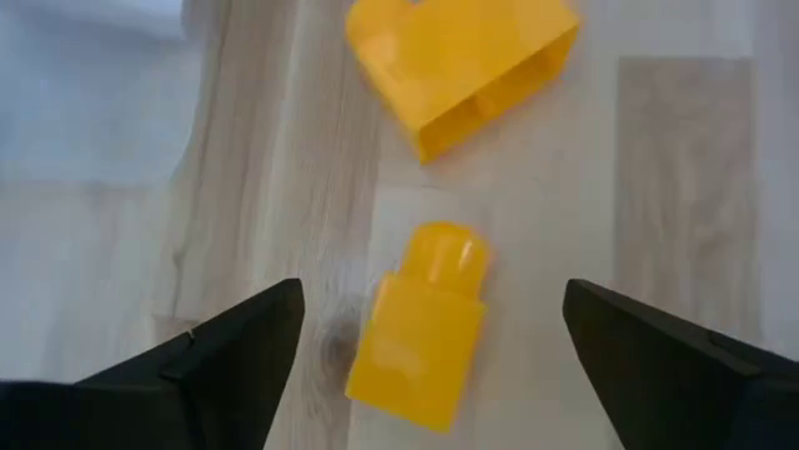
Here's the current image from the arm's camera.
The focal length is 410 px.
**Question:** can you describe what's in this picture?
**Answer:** two black gripper fingers are open over a wood-patterned surface with two yellow toy-like blocks on it and something whitish in the top left corner.

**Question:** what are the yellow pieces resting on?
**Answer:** they're on a light wood-look surface.

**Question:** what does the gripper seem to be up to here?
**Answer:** it looks like it's lining up to pick up a small yellow block.

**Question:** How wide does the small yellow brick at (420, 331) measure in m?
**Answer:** around 0.034 meters

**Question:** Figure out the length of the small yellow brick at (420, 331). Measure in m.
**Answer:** around 0.063 meters

